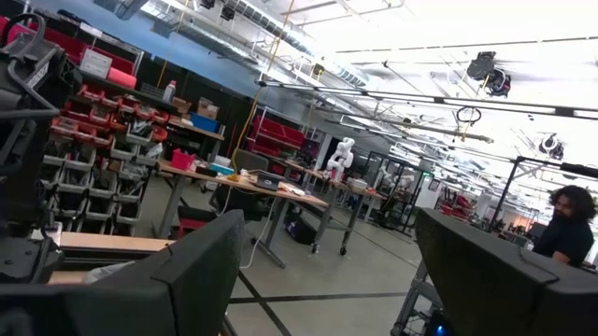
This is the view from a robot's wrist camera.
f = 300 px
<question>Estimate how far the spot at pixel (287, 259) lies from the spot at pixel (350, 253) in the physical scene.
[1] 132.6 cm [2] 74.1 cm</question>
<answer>1</answer>
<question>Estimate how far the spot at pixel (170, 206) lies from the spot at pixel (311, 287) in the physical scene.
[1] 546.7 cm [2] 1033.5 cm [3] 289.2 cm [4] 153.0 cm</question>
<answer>4</answer>
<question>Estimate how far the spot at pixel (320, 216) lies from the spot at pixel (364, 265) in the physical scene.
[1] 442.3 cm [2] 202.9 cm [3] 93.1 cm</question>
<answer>3</answer>
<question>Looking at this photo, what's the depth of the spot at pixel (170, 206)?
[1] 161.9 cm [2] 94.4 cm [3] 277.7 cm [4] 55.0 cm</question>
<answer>3</answer>
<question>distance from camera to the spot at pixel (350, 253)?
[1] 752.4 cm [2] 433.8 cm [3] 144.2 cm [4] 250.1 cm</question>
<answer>2</answer>
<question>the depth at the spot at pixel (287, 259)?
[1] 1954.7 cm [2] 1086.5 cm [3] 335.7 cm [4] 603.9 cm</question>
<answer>3</answer>
